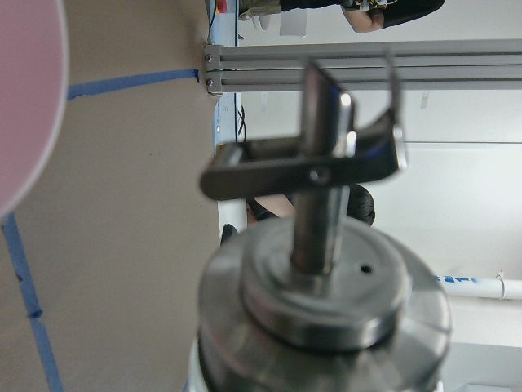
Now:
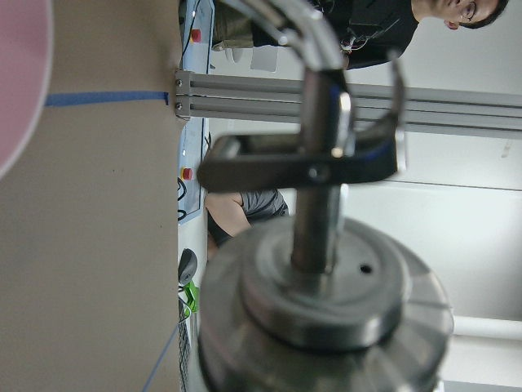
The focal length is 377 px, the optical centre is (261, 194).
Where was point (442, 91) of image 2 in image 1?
[492, 42]
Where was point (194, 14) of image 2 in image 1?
out of view
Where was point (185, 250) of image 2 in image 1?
[226, 225]
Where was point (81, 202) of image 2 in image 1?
[123, 188]
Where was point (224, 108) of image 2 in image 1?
[256, 80]
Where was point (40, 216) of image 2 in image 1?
[84, 205]
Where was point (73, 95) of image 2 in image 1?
[105, 81]
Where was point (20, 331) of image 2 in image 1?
[77, 315]
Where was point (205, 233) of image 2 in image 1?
[244, 207]
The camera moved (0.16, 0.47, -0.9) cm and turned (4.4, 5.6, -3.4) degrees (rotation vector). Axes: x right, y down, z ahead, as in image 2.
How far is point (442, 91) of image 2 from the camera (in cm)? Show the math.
In image 1: (492, 42)
Lens distortion: small
Without the rotation = (492, 42) rotated by (-4.4, -5.6, 3.4) degrees = (446, 93)
Shift in x = 446 - 442 = 4 px, too small to triangulate
Depth by eye: about 51.2 cm
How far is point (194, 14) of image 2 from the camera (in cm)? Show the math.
In image 1: out of view, so can't triangulate
Depth by eye: about 87.1 cm
